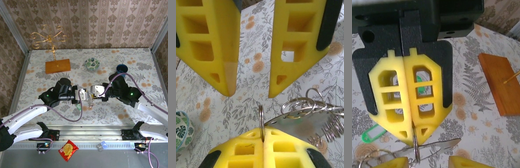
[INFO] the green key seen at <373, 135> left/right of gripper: left
